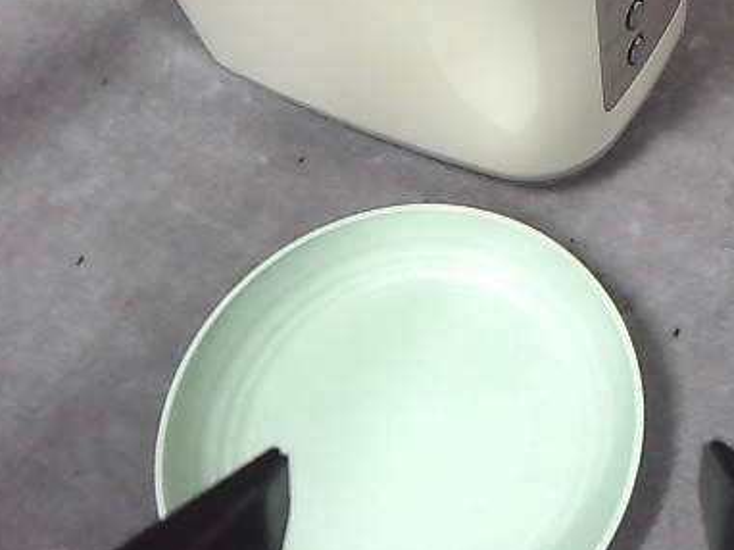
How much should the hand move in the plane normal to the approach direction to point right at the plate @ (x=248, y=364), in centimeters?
Move 10.8 cm to the left and 10.7 cm down.
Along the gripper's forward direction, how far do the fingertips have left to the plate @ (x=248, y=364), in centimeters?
23.5 cm more.
